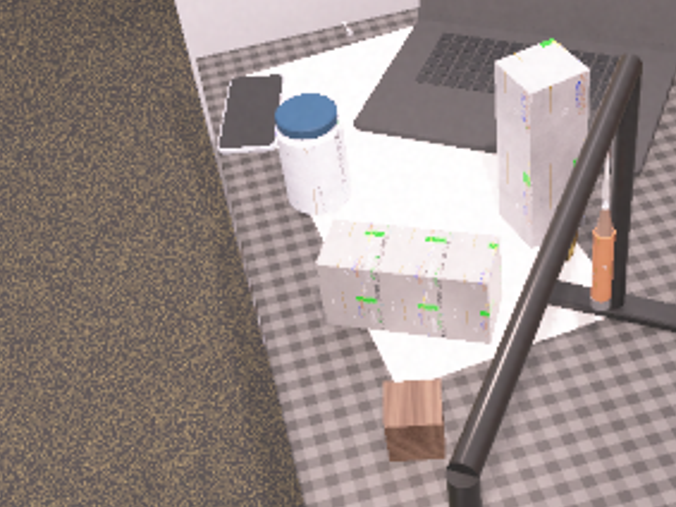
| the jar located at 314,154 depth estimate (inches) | 48 |
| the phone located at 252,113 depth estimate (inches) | 57 |
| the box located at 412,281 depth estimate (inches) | 43 |
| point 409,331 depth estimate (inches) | 45 |
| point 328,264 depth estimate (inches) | 44 |
